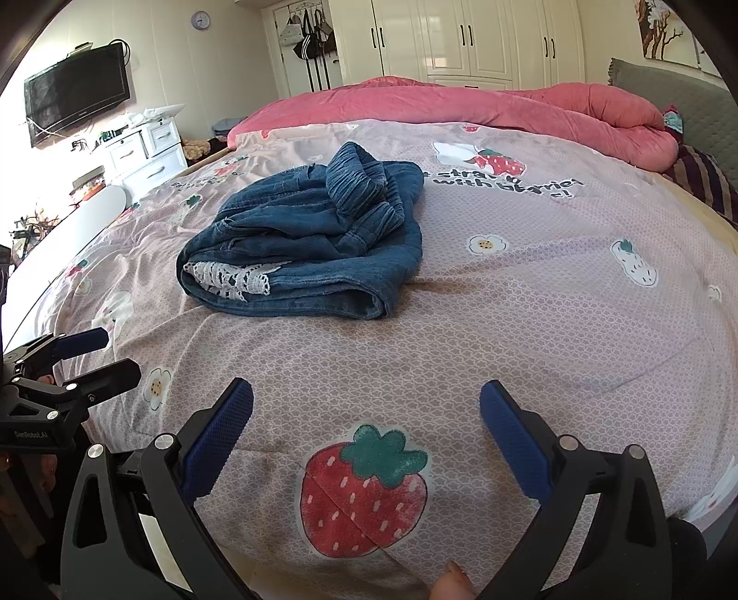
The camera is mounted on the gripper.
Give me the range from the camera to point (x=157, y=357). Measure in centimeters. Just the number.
16.3
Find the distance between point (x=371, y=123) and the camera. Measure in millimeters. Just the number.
612
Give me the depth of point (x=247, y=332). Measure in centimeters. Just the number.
17.1
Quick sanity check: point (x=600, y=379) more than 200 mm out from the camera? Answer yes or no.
no
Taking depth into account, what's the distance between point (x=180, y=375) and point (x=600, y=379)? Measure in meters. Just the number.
0.245
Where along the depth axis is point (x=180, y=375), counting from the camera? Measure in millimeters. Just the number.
149
